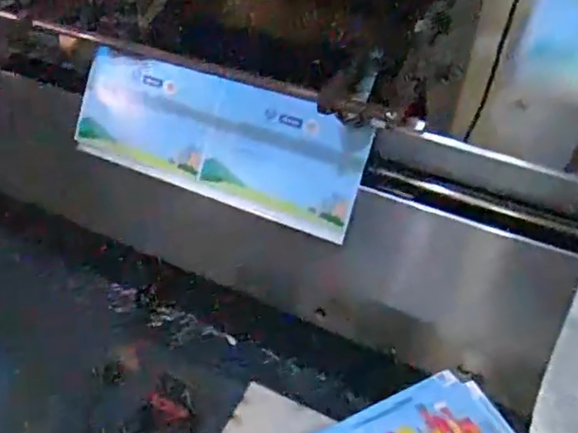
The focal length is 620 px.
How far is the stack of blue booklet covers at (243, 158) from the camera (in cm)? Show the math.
Edges: (85, 88), (359, 186)
True size ≈ 28.6 cm
Apparent size = √((359 − 85)² + (186 − 88)²) = 291 px
Distance from the camera = focal length × true size ÷ apparent size = 620 × 28.6 ÷ 291 = 60.9 cm
